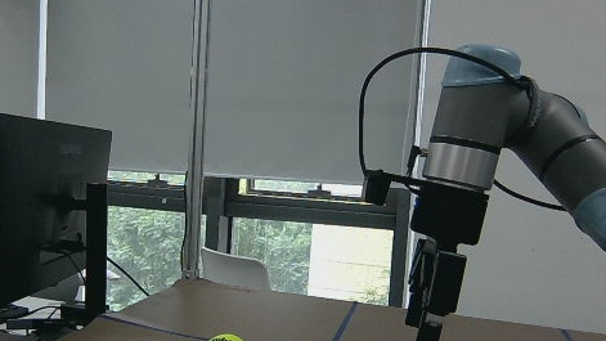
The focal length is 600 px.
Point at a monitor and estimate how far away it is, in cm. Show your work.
Pixel: (44, 167)
Endpoints: (38, 293), (44, 120)
Apparent size = √((44 - 38)² + (293 - 120)²) = 173 px
Physical size ≈ 31.8 cm
Distance from the camera = focal length × physical size / apparent size = 600 × 31.8 / 173 = 110.3 cm
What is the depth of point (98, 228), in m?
1.17
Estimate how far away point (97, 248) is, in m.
1.17
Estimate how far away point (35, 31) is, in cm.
275.8
